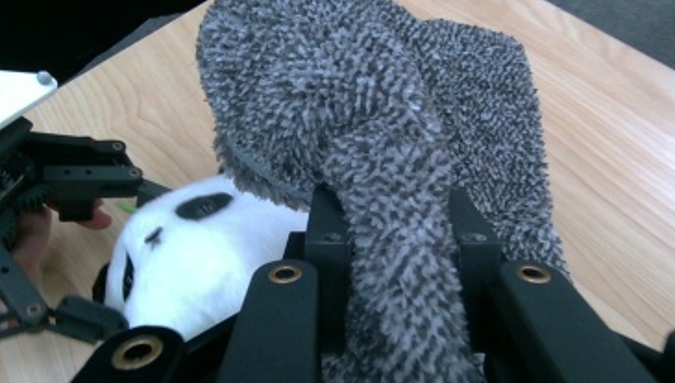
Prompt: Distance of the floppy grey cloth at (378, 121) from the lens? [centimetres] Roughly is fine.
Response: 9 cm.

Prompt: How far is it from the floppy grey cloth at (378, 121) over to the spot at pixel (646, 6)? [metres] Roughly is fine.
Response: 1.55 m.

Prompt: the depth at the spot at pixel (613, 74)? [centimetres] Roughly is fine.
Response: 32 cm.

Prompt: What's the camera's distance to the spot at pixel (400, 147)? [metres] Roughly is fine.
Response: 0.09 m.

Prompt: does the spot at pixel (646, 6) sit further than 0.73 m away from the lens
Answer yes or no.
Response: Yes.

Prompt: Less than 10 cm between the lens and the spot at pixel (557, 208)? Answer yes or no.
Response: No.

